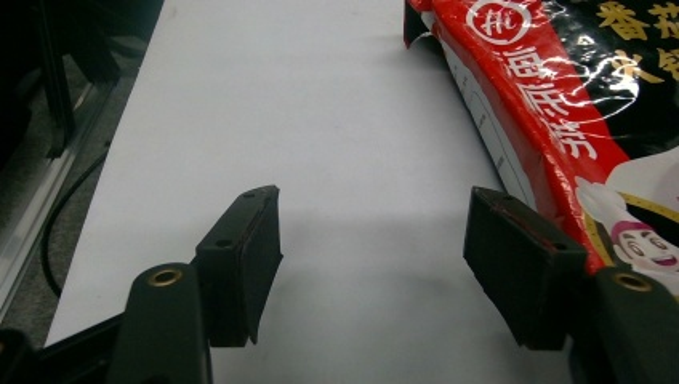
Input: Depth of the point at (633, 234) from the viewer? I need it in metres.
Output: Approx. 0.094 m.
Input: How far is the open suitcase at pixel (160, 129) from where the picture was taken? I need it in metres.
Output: I'd need a view that shows the open suitcase, and this one doesn't.
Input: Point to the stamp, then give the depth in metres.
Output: I can't spot any stamp.
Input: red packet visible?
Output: Yes.
